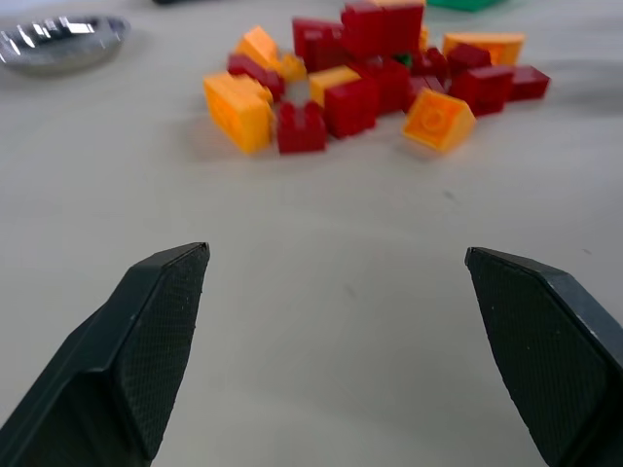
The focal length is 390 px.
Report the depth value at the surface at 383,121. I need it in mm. 289 millimeters
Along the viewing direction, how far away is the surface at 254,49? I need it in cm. 32.8 centimeters
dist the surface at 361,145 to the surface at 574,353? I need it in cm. 22.2 centimeters
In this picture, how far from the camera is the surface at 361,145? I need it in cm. 26.9 centimeters
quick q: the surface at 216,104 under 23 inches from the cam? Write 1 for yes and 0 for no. 1
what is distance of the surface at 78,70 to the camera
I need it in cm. 40.8 centimeters
